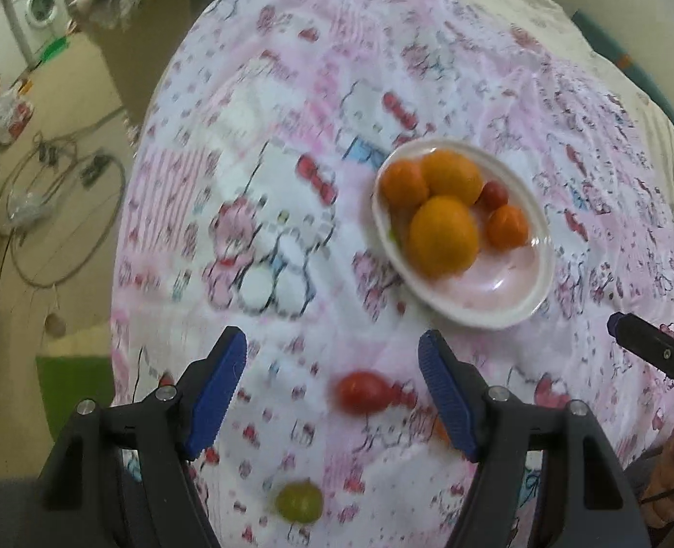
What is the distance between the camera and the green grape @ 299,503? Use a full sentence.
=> Judging by eye, the green grape @ 299,503 is 0.144 metres from the camera.
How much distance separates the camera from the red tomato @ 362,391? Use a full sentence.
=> The camera sees the red tomato @ 362,391 at a depth of 0.184 metres.
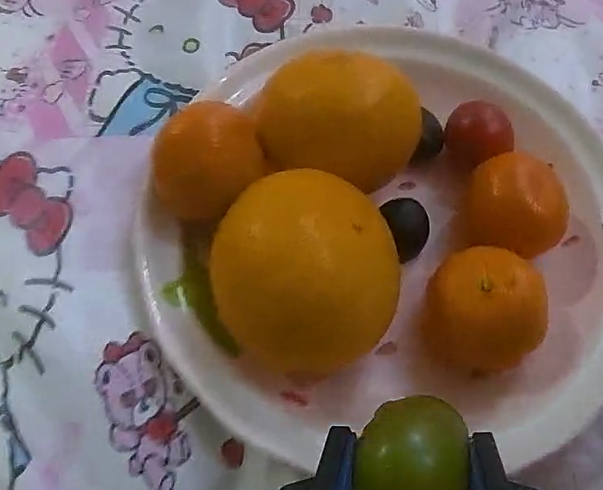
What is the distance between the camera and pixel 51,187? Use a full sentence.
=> Judging by eye, pixel 51,187 is 0.180 metres from the camera.
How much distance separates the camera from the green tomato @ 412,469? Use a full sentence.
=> The camera sees the green tomato @ 412,469 at a depth of 0.096 metres.
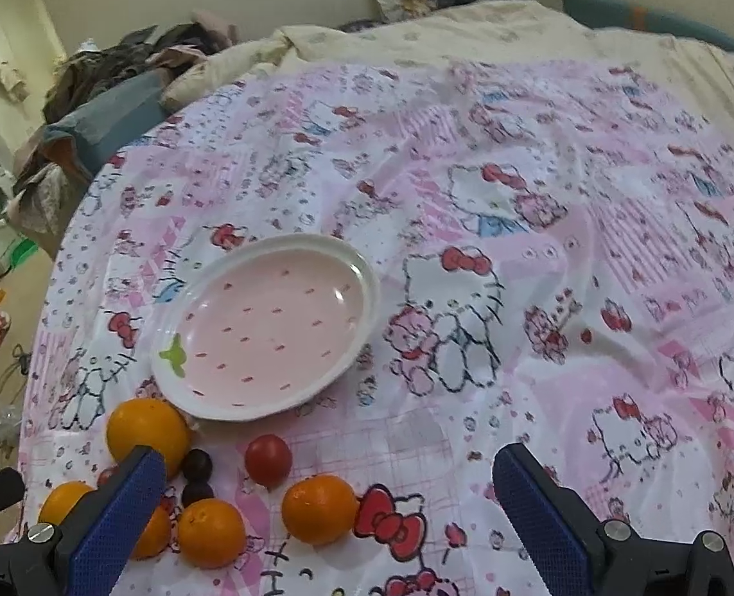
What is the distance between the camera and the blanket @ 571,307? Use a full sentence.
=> Judging by eye, the blanket @ 571,307 is 0.278 metres from the camera.
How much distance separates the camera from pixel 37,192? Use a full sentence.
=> The camera sees pixel 37,192 at a depth of 0.634 metres.
